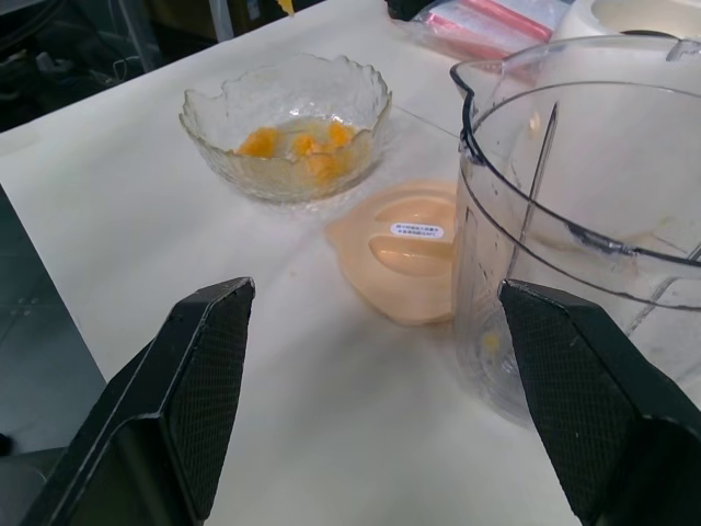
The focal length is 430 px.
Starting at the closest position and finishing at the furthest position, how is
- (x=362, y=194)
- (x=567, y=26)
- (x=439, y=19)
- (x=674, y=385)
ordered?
(x=674, y=385) → (x=567, y=26) → (x=362, y=194) → (x=439, y=19)

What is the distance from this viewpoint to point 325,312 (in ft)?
1.029

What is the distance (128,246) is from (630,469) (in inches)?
15.44

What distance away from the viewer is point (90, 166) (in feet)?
1.498

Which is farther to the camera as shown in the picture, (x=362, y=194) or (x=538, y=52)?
(x=362, y=194)

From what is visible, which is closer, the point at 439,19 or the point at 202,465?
the point at 202,465

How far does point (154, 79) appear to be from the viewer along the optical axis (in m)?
0.570

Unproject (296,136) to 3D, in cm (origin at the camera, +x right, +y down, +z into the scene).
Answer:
(-5.0, -12.7, 44.1)

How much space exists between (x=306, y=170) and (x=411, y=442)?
215mm

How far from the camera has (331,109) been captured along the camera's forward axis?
17.49 inches

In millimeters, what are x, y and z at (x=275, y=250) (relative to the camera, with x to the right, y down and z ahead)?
(-57, -8, 357)

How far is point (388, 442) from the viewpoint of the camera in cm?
25.1

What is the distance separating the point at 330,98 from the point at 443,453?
1.137 ft

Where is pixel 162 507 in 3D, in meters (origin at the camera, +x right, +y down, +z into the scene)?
(-0.027, 0.036, 0.062)

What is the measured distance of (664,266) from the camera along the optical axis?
10.3cm

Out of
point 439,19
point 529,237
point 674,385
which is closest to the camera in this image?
point 674,385

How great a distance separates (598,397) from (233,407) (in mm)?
65

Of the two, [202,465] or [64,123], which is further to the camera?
[64,123]

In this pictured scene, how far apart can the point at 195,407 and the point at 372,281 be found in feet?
0.804

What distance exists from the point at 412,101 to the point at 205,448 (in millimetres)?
478

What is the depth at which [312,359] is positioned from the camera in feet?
0.949

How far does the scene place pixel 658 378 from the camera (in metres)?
0.062

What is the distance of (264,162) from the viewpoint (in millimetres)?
329
